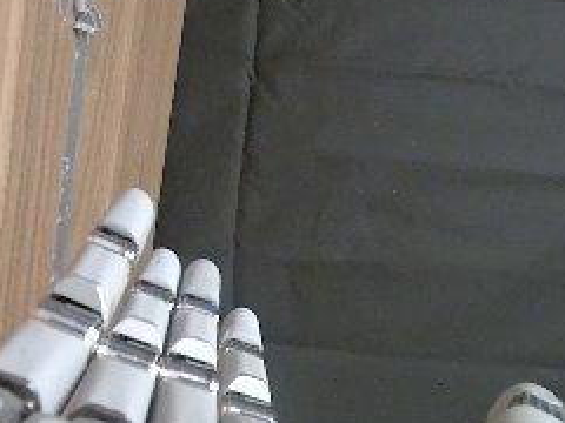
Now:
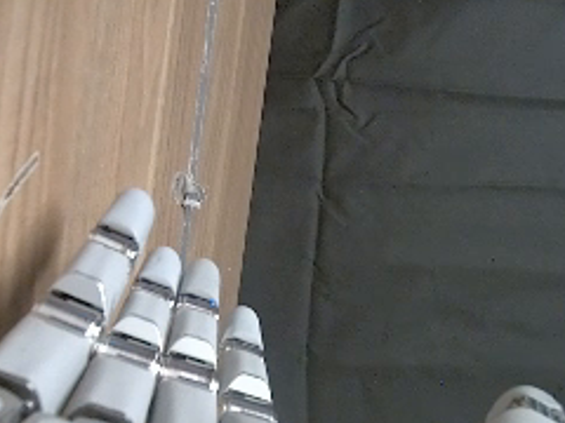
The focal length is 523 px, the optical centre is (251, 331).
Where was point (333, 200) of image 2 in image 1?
[264, 81]
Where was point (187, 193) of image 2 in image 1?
[79, 14]
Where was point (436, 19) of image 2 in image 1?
out of view
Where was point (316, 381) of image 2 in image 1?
[243, 276]
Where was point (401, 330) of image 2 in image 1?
[330, 224]
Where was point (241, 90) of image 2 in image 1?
out of view
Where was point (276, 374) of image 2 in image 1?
hidden
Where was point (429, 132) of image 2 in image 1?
[367, 11]
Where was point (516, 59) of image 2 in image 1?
out of view
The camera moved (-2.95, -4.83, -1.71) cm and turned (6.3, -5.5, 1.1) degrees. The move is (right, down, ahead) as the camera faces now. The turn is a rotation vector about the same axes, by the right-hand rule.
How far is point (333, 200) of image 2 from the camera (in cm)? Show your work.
Same point in image 1: (264, 81)
Lens distortion: small, but non-square pixels can throw off triangulation
Depth by eye ≈ 61.2 cm
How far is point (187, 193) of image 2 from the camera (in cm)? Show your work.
Same point in image 1: (79, 14)
Lens distortion: small, but non-square pixels can throw off triangulation
Depth by eye ≈ 34.3 cm
